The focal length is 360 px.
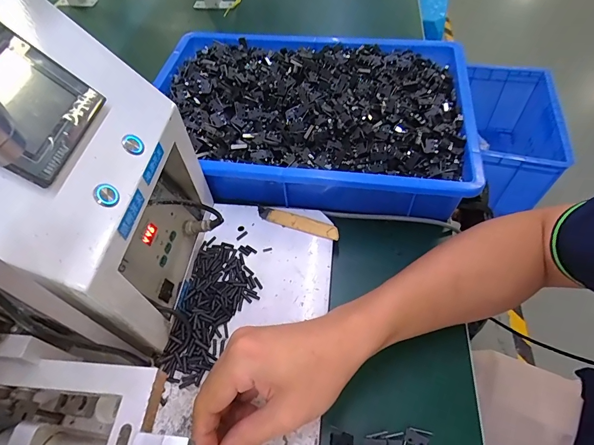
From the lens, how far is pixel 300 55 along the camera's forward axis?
525 millimetres

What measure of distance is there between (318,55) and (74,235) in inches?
16.53

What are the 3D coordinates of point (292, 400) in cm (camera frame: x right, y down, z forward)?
(-0.3, 12.7, 25.4)

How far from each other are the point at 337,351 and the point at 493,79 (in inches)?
44.56

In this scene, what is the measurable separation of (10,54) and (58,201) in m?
0.099

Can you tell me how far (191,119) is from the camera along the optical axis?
1.513 ft

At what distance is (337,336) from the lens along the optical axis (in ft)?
0.913

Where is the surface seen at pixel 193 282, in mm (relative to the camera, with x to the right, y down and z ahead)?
(-113, 65, 387)

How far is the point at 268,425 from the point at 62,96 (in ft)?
0.904

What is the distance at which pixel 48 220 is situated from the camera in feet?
0.737

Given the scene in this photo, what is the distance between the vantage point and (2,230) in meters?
0.204

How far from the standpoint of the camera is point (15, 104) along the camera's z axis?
22.5cm

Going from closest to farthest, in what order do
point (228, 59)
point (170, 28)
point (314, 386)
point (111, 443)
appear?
1. point (111, 443)
2. point (314, 386)
3. point (228, 59)
4. point (170, 28)

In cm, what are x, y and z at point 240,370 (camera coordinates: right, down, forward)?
(-4.0, 10.3, 25.0)

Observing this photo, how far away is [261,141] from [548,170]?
764 mm

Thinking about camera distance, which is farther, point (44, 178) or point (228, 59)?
point (228, 59)

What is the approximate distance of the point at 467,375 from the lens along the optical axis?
0.323 meters

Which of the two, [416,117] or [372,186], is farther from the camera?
[416,117]

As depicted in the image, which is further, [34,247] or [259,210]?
[259,210]

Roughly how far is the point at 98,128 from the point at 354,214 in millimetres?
287

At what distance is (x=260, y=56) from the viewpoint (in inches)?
20.78

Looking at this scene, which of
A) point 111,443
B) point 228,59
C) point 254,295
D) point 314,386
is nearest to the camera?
point 111,443

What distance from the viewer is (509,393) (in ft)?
1.402
